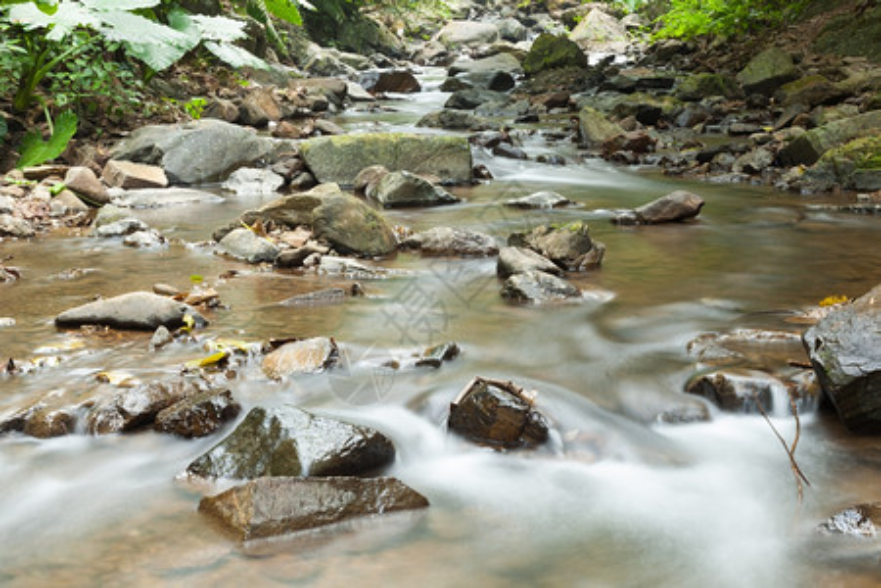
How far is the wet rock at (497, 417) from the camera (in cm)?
271.3
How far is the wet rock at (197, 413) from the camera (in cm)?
268.2
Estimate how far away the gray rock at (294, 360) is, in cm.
318.8
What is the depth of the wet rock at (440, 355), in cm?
334.0
